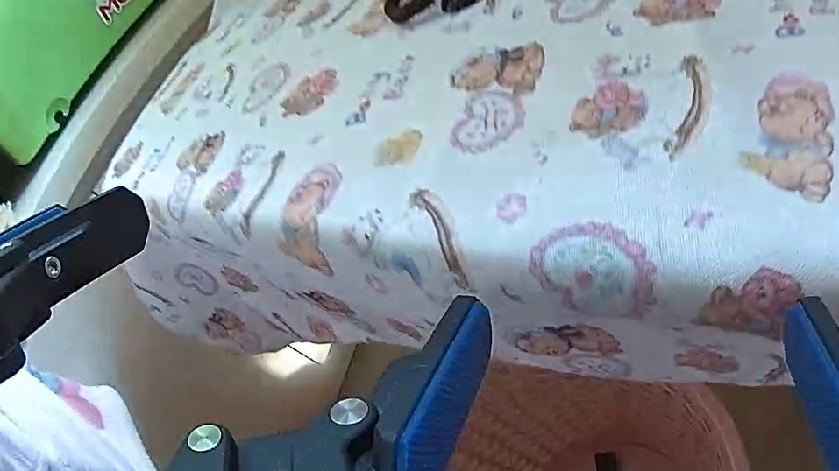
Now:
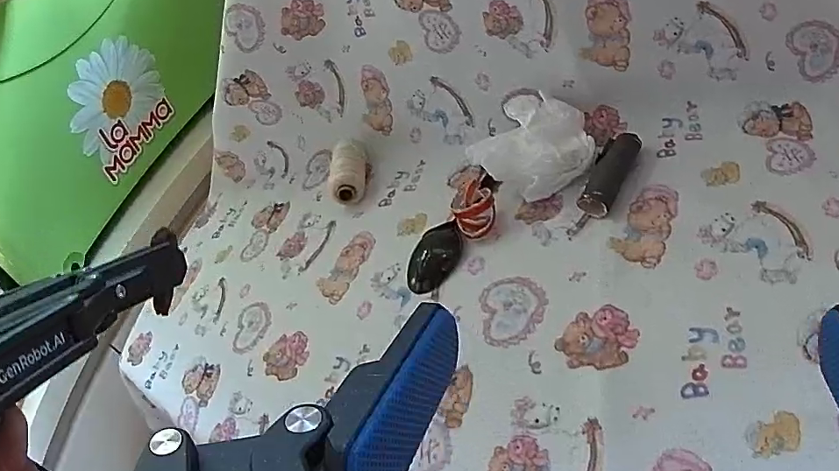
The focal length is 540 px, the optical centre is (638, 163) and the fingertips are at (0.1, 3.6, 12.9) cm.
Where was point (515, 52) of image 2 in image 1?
out of view
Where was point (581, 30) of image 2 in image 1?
out of view
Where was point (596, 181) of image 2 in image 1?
out of view
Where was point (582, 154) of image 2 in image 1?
out of view
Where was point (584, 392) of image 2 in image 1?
[674, 41]
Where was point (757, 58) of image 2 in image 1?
out of view
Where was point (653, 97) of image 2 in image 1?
out of view
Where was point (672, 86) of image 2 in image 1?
out of view
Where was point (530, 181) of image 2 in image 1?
out of view
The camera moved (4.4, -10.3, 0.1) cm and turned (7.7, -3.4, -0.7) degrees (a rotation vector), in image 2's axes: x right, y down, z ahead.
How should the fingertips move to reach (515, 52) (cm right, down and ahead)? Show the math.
In image 1: out of view, so can't triangulate
Depth ≈ 29.2 cm
Right of the camera ≈ -6.9 cm
Down from the camera ≈ -6.3 cm
From the fingertips = (right, down, depth) − fingertips = (-6.9, -6.3, 29.2) − (0.1, 3.6, 12.9) = (-7.0, -9.9, 16.3) cm
Is that point where the fingertips would close? no
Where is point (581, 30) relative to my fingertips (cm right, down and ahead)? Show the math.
In image 1: out of view, so can't triangulate
Depth ≈ 27.7 cm
Right of the camera ≈ -3.0 cm
Down from the camera ≈ -7.0 cm
From the fingertips = (right, down, depth) − fingertips = (-3.0, -7.0, 27.7) − (0.1, 3.6, 12.9) = (-3.1, -10.6, 14.8) cm
Is that point where the fingertips would close? no
